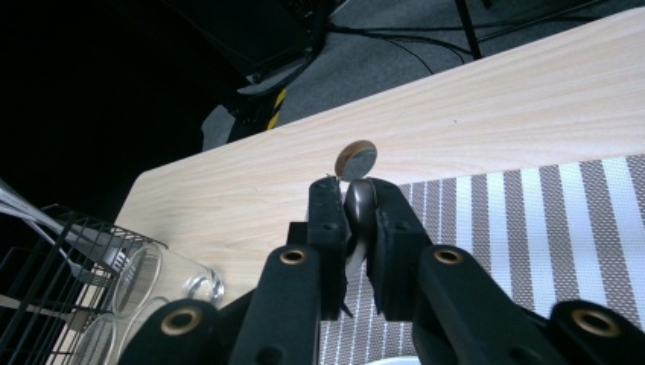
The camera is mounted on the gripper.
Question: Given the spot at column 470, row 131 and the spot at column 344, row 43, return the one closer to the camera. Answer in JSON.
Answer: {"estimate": "spot at column 470, row 131"}

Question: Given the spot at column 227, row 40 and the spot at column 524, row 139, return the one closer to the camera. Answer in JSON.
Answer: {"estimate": "spot at column 524, row 139"}

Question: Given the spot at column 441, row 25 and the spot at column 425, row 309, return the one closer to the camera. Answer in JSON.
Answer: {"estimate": "spot at column 425, row 309"}

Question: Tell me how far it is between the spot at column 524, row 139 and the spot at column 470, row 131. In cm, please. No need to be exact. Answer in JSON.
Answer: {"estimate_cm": 4}

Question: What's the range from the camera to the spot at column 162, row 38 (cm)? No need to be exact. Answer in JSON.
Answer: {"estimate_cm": 140}

